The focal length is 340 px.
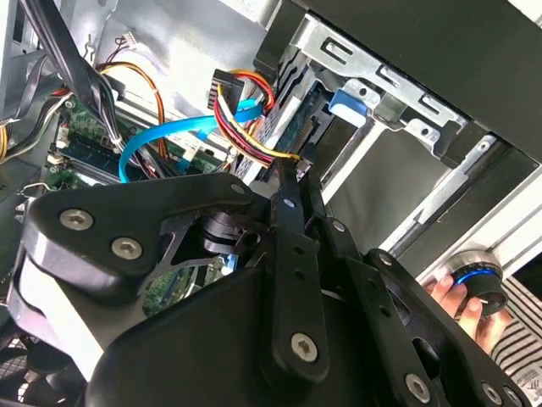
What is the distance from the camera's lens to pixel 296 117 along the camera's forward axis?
16.3cm

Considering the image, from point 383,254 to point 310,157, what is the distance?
2.33 inches

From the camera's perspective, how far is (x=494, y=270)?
1.271 feet

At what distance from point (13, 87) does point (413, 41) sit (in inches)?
9.05

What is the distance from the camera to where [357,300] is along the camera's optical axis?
8.6 centimetres

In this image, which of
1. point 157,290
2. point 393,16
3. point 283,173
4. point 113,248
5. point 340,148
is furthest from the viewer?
point 157,290

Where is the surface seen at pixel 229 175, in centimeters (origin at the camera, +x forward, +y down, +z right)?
(11.7, -0.9, -1.4)

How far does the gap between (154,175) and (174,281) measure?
17.3 cm

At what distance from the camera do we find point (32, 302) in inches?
2.86

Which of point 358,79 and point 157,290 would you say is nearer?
point 358,79

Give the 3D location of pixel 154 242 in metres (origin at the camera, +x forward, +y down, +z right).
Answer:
(0.076, 0.009, -0.026)

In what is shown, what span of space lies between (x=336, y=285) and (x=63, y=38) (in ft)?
0.563

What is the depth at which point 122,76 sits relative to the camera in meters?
0.286

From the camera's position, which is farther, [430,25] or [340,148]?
[340,148]

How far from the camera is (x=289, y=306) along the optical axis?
0.071 m

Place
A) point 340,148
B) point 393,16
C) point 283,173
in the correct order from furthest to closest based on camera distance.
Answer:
point 340,148, point 283,173, point 393,16

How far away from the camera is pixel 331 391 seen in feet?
0.211

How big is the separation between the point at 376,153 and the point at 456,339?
0.200m

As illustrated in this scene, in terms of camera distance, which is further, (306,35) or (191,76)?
(191,76)

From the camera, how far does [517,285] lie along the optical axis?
67.5cm

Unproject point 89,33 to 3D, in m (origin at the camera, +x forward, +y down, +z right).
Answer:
(0.219, -0.111, -0.119)

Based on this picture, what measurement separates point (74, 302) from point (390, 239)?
151 millimetres

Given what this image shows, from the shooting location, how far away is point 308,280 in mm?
82
